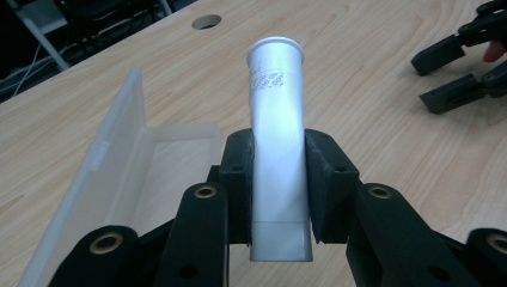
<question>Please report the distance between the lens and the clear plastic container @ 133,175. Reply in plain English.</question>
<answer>Along the camera's viewing axis, the clear plastic container @ 133,175 is 226 millimetres out.</answer>
